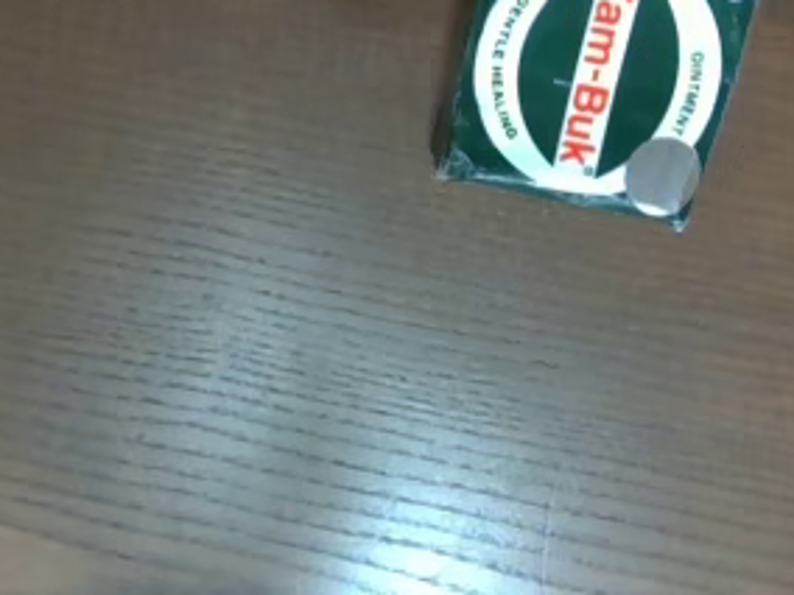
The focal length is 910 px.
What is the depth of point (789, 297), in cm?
24.3
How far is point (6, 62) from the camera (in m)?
0.23
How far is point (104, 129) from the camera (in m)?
0.23
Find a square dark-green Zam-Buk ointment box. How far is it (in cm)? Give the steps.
Pixel: (613, 18)
Edge pixels: (469, 29), (730, 94)
Apparent span = sqrt((730 - 469)^2 + (94 - 29)^2) = 269 px
Physical span: about 6.0 cm
Depth = focal length * physical span / apparent span = 910 * 6.0 / 269 = 20.3 cm
